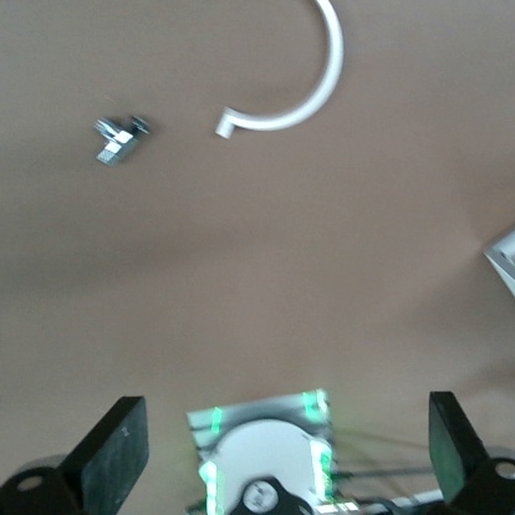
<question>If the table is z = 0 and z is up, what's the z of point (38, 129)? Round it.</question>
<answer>0 cm</answer>
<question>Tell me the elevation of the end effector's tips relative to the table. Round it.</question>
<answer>40 cm</answer>
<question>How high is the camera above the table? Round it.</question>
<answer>53 cm</answer>
